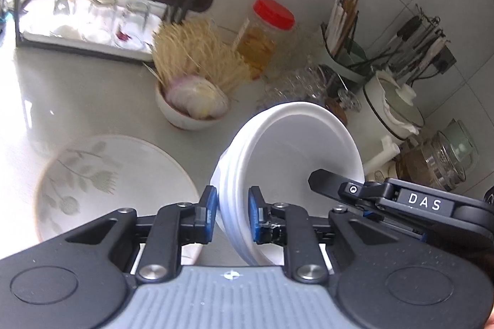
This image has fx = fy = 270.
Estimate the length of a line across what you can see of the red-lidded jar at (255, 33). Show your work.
Physical size ≈ 8.2 cm
Edge pixels: (242, 25), (275, 47)
Size in pixels = √((275 − 242)² + (47 − 25)²) = 40 px
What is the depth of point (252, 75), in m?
0.583
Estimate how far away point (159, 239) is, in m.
0.076
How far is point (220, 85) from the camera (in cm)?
39.2
